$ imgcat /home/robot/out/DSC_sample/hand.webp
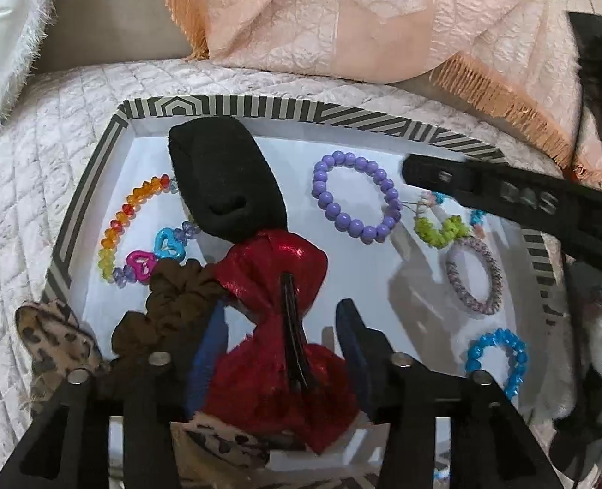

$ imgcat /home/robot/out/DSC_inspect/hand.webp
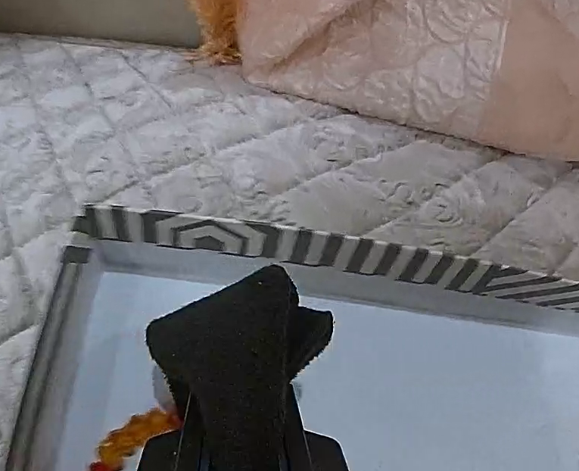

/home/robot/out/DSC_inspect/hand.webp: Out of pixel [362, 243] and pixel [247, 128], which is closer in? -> Pixel [362, 243].
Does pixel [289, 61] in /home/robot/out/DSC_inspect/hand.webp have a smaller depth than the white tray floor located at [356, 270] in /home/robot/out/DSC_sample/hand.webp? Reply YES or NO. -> NO.
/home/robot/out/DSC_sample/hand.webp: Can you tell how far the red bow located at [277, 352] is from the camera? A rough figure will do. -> Approx. 0.12 m.
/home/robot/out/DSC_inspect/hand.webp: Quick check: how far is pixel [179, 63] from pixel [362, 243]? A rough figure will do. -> Approx. 0.18 m.
